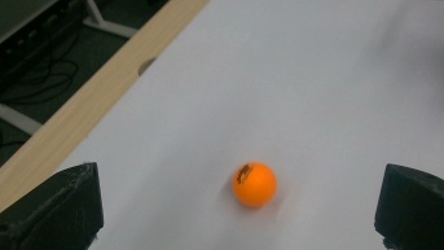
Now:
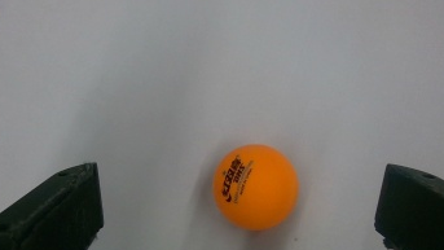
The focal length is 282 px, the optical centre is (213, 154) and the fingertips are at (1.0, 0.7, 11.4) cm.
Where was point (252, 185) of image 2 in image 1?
[251, 176]
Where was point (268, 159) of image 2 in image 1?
[262, 167]
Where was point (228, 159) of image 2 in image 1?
[242, 165]
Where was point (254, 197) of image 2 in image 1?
[252, 182]
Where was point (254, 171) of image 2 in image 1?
[253, 171]
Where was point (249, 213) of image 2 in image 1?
[248, 190]
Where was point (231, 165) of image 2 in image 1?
[243, 167]
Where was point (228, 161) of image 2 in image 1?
[242, 166]
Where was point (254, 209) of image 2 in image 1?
[250, 188]
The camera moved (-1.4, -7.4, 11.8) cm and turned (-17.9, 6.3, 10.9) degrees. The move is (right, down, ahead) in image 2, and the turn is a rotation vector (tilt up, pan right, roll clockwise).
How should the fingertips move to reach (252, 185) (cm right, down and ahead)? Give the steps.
Same point in image 1: (251, 176)
Lens distortion: small
With the camera's turn undone = (251, 176) rotated by (17.9, -6.3, -10.9) degrees = (215, 82)
Shift in y = 82 - 185 = -103 px
Pixels from centre = 82 - 154 = -72 px
Depth = (focal length · move down - pixels from centre · move ahead) / shift = (282 · (-7.4) - (-72) · 11.8) / (-103) = (-2086.8 - (-849.6)) / (-103) = -1237.2 / (-103) = 12.0 cm
Right of the camera = (x - centre x) · depth / focal length = (252 - 213) · 12.0 / 282 = 1.7 cm
Down from the camera = (y - centre y) · depth / focal length = (185 - 154) · 12.0 / 282 = 1.3 cm
From the fingertips = (right, down, depth) - fingertips = (1.7, 1.3, 12.0) - (1.0, 0.7, 11.4) = (0.7, 0.6, 0.6) cm
Between the fingers? yes
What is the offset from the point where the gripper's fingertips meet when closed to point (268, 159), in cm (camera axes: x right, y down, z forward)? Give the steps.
Same point in image 1: (262, 167)
Lens distortion: small
With the camera's turn undone = (262, 167) rotated by (17.9, -6.3, -10.9) degrees = (225, 71)
Shift in y = 71 - 159 = -88 px
Pixels from centre = 71 - 154 = -83 px
Depth = (focal length · move down - pixels from centre · move ahead) / shift = (282 · (-7.4) - (-83) · 11.8) / (-88) = (-2086.8 - (-979.4)) / (-88) = -1107.4 / (-88) = 12.6 cm
Right of the camera = (x - centre x) · depth / focal length = (268 - 213) · 12.6 / 282 = 2.5 cm
Down from the camera = (y - centre y) · depth / focal length = (159 - 154) · 12.6 / 282 = 0.2 cm
From the fingertips = (right, down, depth) - fingertips = (2.5, 0.2, 12.6) - (1.0, 0.7, 11.4) = (1.5, -0.5, 1.2) cm
Between the fingers? maybe
